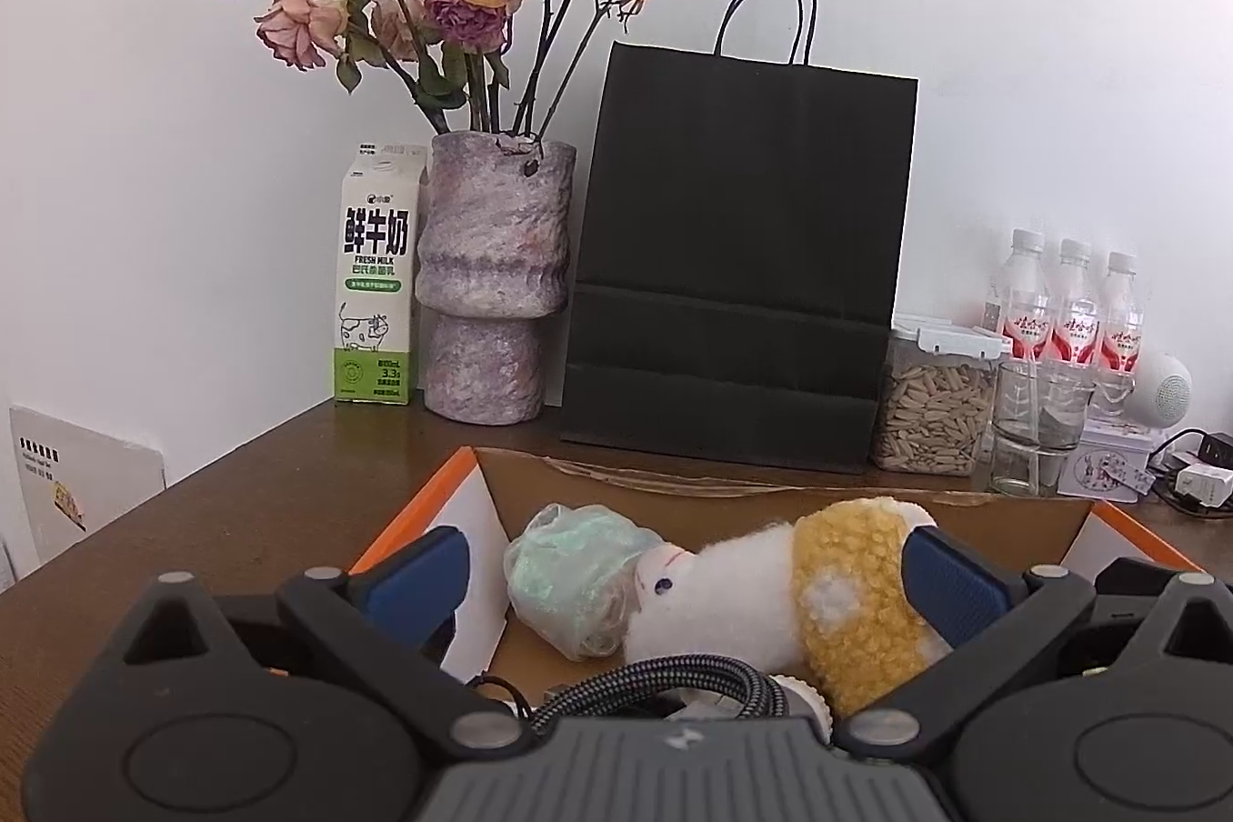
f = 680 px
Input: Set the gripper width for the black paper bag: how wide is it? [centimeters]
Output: 24.7 centimetres.
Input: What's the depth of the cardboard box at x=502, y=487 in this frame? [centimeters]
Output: 30.5 centimetres.
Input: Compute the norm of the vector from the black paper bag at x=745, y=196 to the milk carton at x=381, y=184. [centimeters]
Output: 31.0 centimetres.
